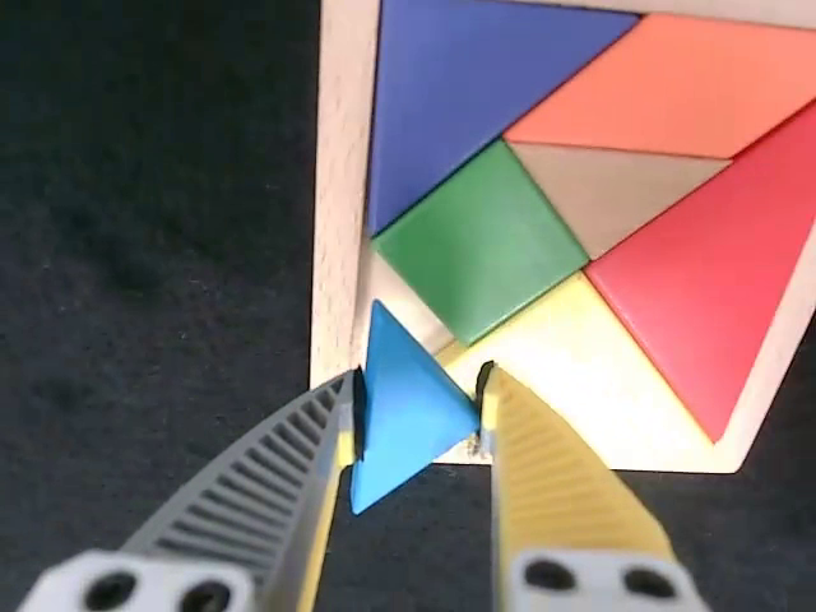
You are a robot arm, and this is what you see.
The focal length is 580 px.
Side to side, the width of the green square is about 0.035 m.
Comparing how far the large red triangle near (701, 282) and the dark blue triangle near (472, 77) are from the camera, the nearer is the dark blue triangle.
